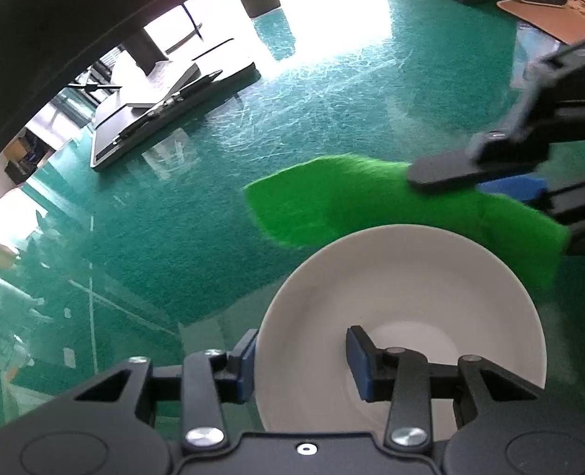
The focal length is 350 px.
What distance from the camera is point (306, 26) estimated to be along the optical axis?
1.281 ft

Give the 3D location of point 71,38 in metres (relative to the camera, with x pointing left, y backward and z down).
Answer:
(0.243, -0.277, -0.219)

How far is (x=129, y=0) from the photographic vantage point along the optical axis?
27.7 centimetres

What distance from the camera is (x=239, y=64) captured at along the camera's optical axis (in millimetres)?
364

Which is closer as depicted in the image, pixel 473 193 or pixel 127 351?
pixel 473 193

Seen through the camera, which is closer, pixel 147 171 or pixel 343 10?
pixel 147 171

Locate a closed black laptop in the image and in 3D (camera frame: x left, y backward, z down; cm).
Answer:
(161,117), at (14.9, -36.1, -13.7)

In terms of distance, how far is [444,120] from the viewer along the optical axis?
9.57 inches

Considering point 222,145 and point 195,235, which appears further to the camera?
point 222,145

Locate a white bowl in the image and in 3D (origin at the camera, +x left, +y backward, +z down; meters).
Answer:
[401,332], at (-0.044, -0.133, 0.038)

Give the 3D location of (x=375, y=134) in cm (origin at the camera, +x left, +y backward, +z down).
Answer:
(-6.3, -25.6, -8.0)

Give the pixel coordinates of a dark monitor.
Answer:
(22, 24)

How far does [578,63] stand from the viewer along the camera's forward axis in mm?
77

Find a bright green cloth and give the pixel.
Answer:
(349, 202)

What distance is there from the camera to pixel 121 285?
0.27m

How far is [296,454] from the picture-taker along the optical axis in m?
0.06

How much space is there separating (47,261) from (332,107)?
34.9cm

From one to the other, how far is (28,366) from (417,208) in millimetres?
376

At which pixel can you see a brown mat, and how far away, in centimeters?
[555,19], 26.7 centimeters

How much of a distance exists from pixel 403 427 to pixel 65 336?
31.3 centimetres

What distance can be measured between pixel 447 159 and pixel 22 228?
0.54m

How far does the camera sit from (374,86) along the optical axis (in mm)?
287
